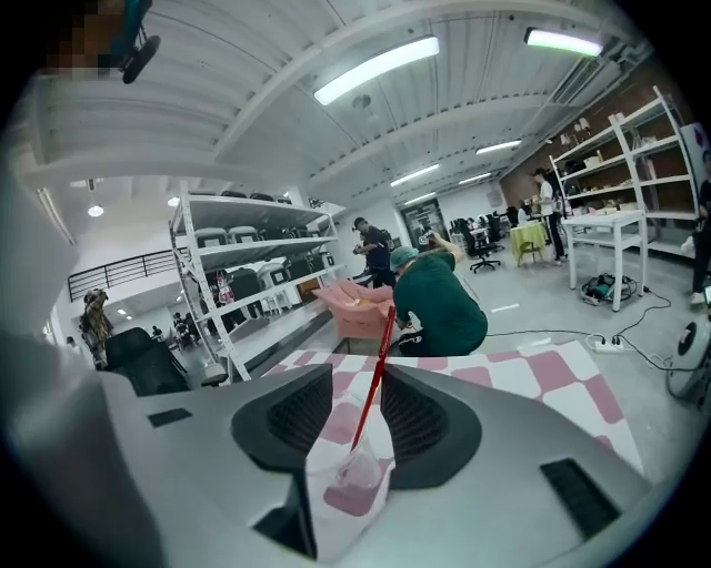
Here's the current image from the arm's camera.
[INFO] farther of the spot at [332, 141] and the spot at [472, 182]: The spot at [472, 182].
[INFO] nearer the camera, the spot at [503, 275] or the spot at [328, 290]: The spot at [328, 290].
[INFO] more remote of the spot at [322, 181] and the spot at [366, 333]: The spot at [322, 181].
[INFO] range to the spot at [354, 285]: 6.9 ft.
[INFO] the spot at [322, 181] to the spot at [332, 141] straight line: 3.1 ft.
